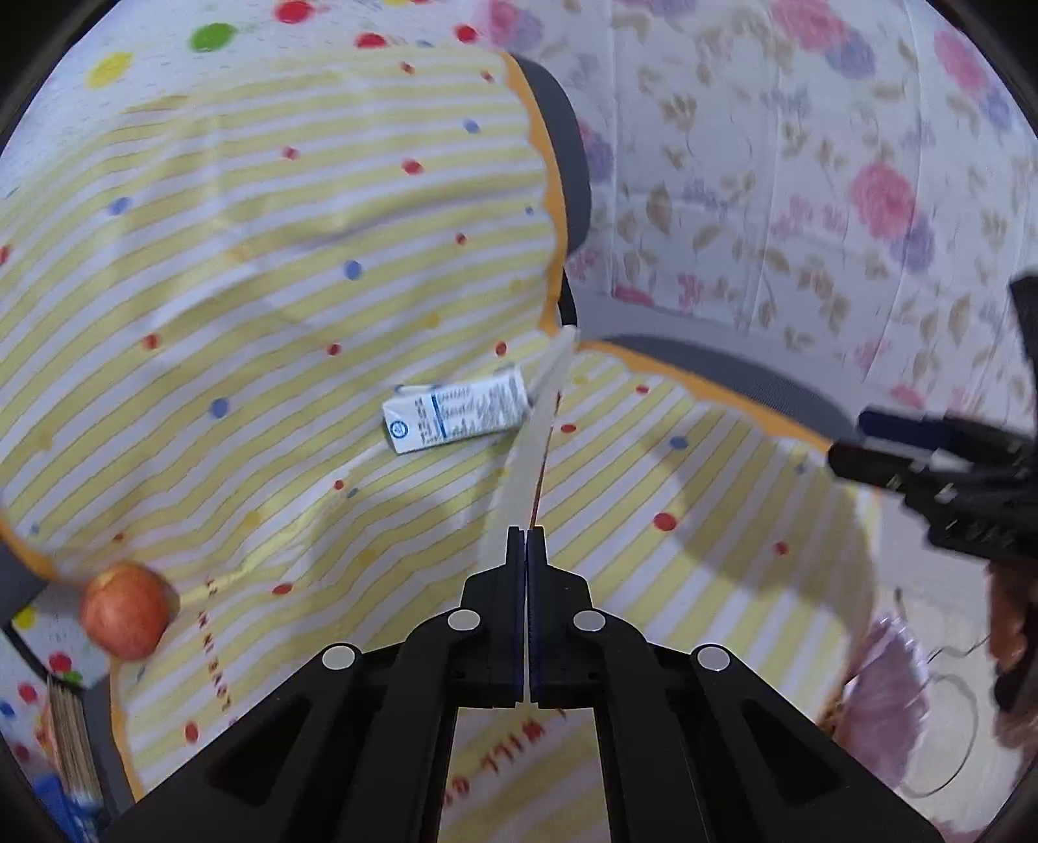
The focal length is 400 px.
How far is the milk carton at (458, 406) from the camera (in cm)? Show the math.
Real size ≈ 4.3 cm
Endpoints: (453, 383), (466, 438)
Size in pixels = √((466 - 453)² + (438 - 383)²) = 57 px
Depth = focal length · real size / size in pixels = 400 · 4.3 / 57 = 30.2 cm
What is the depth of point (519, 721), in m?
0.139
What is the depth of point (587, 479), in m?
0.268
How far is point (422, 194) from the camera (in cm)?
26.0
